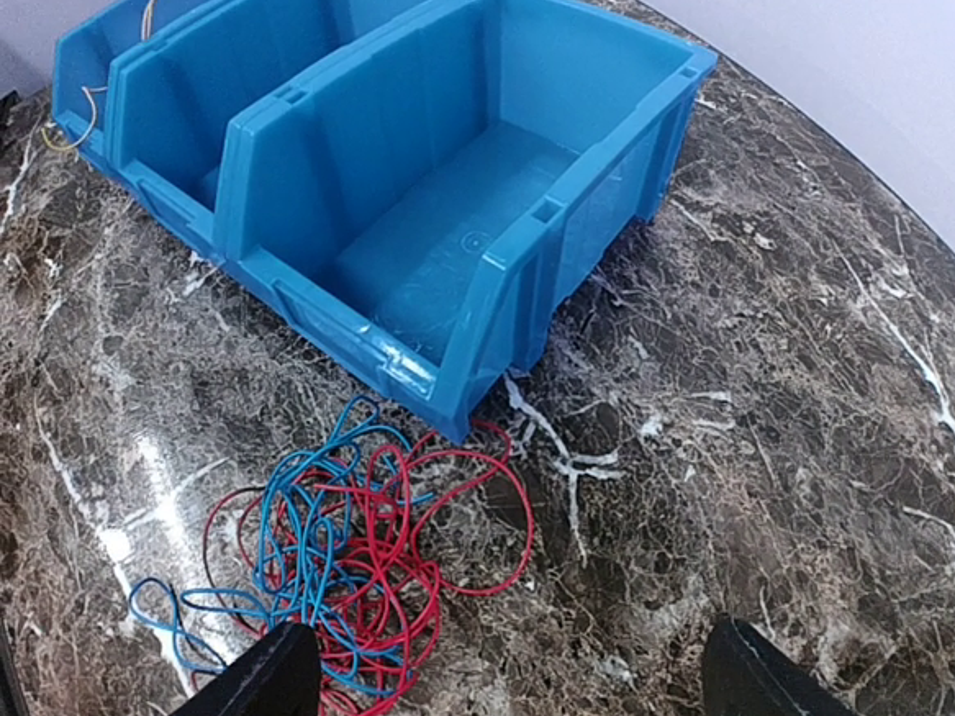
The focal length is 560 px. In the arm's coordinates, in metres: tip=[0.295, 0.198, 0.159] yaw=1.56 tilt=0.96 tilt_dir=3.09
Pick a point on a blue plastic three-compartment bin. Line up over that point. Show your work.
Blue plastic three-compartment bin: pixel (475, 330)
Going straight down, the gripper lands at: (494, 658)
Offset right in the picture ≈ -0.009 m
Offset up in the picture ≈ 0.109 m
Picture right, in the arm's axes = (cos(yaw), sin(yaw)) = (cos(1.56), sin(1.56)) = (0.011, 1.000)
Picture up, in the arm's axes = (-sin(yaw), cos(yaw)) = (-1.000, 0.011)
Move = offset right × picture right + offset up × picture up = -0.009 × (0.011, 1.000) + 0.109 × (-1.000, 0.011) = (-0.109, -0.008) m
New position = tip + move = (0.295, 0.198) + (-0.109, -0.008) = (0.186, 0.190) m
Distance to move = √((-0.109)² + (-0.008)²) = 0.109 m
Lined up already (within 0.02 m)? 0.109 ≥ 0.02, so no
